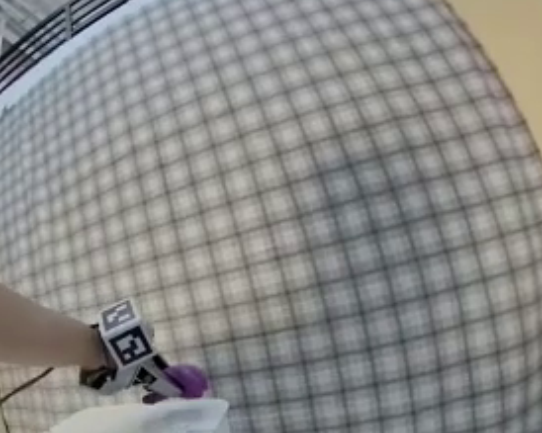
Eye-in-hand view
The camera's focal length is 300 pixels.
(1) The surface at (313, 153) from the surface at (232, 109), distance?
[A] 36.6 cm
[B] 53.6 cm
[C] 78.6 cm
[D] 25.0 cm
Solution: D
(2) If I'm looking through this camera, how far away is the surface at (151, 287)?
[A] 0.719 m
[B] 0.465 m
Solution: A
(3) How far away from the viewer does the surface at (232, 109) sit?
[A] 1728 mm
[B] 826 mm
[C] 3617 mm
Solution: B
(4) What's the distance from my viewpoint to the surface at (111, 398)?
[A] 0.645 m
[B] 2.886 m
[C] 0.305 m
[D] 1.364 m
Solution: A
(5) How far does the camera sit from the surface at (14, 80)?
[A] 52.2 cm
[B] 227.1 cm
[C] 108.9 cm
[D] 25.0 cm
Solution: B
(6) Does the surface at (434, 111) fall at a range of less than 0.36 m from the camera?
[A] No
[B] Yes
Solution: A
